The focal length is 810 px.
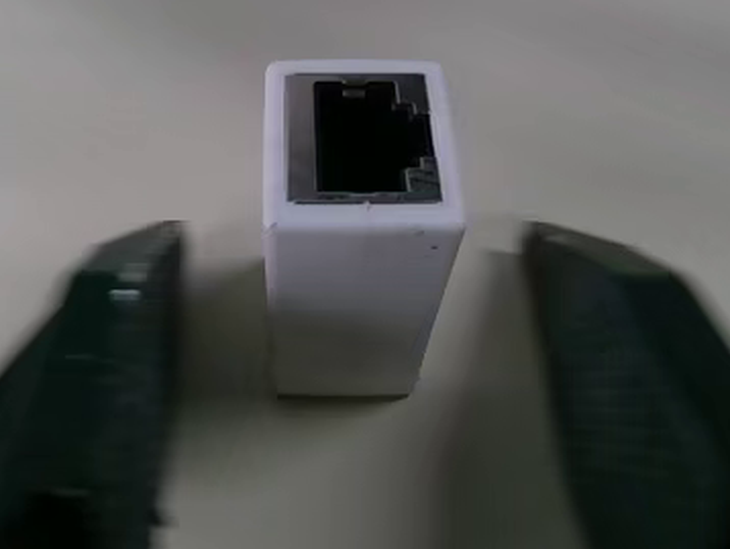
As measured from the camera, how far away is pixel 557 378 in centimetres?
9.6

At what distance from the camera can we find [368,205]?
2.89 inches

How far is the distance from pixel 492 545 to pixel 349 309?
0.03 meters

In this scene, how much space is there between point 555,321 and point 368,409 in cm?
2.4

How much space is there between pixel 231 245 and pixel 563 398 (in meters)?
0.04

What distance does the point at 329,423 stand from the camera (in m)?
0.09

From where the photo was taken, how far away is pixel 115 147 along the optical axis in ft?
0.35

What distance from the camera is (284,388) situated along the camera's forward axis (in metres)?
0.09

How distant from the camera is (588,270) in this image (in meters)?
0.09

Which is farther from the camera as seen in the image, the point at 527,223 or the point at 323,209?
the point at 527,223

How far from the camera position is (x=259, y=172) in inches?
4.26

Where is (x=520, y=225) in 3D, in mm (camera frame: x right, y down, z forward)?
(20, -7, 108)

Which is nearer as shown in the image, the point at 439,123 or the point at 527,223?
the point at 439,123

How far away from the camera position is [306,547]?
85 mm

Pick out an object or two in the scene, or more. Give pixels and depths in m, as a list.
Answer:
- white coupler (361,227): 0.073 m

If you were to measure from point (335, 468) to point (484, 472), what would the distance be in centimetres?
1.6

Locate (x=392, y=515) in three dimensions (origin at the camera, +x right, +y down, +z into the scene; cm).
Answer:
(0.3, 2.5, 8.8)
